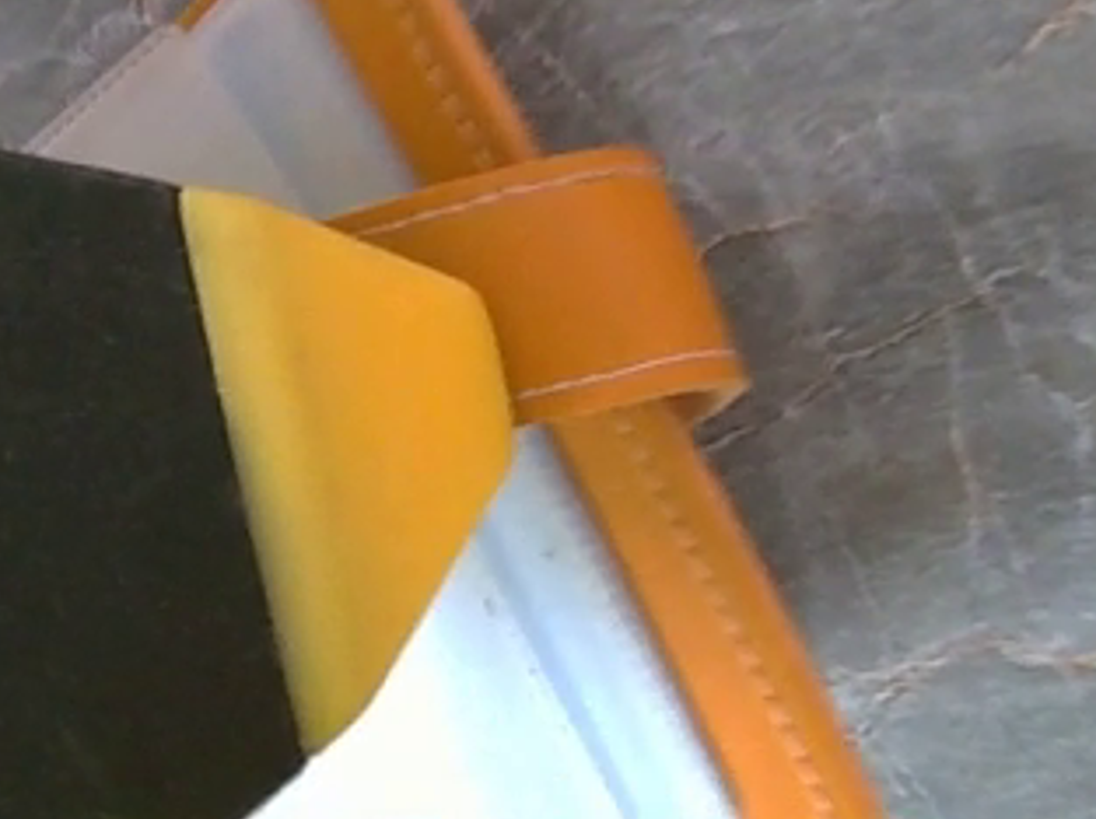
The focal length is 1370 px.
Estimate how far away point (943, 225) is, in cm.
14.6
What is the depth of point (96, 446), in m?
0.08
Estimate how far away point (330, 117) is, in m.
0.13
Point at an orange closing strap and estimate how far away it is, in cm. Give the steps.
Location: (576, 250)
Opposite edges: (493, 168), (580, 415)
Apparent span = √((580 - 493)² + (415 - 168)²) = 262 px
Physical span ≈ 2.2 cm
Depth = focal length · physical span / apparent span = 1370 · 2.2 / 262 = 11.5 cm
